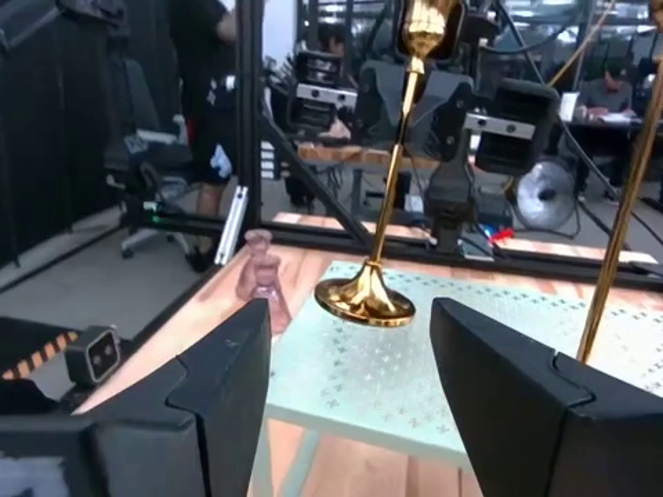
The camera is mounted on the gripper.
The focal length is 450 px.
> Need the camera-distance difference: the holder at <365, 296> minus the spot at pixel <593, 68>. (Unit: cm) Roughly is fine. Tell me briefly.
-363cm.
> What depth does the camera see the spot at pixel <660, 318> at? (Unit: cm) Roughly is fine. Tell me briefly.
It's roughly 38cm from the lens.
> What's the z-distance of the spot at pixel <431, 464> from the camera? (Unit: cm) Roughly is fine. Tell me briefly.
The camera is 40cm from the spot at pixel <431, 464>.
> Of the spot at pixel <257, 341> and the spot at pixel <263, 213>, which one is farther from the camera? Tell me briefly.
I'd go with the spot at pixel <263, 213>.
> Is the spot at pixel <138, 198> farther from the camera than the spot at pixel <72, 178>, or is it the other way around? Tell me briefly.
The spot at pixel <72, 178> is further.
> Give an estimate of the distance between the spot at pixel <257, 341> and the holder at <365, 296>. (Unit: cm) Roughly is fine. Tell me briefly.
I'd say 20cm.
